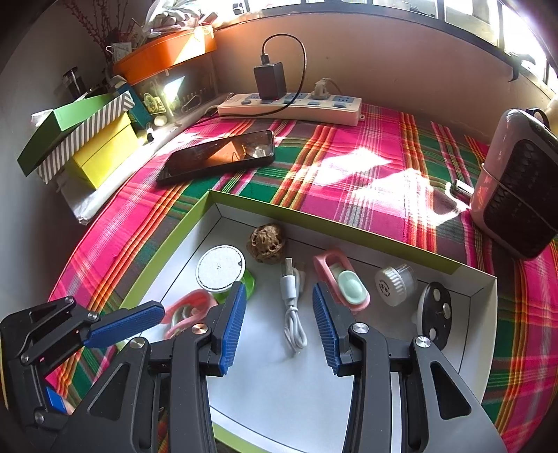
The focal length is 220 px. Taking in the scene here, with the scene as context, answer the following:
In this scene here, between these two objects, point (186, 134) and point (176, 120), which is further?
point (176, 120)

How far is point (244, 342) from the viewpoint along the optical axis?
5.11 inches

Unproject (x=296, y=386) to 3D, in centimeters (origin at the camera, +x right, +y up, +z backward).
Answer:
(1.2, -9.5, -10.8)

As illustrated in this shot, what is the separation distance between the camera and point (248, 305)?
14.5 centimetres

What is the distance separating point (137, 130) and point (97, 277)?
0.446 meters

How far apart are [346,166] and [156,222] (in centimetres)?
22.0

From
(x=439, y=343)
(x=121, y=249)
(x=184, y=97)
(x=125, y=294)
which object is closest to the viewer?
(x=439, y=343)

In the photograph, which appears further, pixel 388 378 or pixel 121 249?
pixel 121 249

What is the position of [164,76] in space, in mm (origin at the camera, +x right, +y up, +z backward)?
(-243, 337, -321)

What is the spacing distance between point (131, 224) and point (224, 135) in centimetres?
19.4

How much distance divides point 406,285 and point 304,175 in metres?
0.150

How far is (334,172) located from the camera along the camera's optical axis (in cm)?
21.4

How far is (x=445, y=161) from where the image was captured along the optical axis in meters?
0.213

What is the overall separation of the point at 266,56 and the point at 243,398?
1.422 ft

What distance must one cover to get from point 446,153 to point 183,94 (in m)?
0.536

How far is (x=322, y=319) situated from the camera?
0.304 feet

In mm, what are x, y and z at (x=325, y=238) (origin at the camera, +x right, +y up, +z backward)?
(34, -3, -149)

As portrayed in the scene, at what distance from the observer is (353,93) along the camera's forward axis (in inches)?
14.03

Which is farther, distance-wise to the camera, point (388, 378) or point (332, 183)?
point (332, 183)

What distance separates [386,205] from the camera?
0.594 ft

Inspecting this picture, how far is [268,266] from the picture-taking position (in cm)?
16.1

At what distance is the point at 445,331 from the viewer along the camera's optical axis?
98mm

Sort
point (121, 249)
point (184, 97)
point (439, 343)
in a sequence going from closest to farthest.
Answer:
point (439, 343), point (121, 249), point (184, 97)
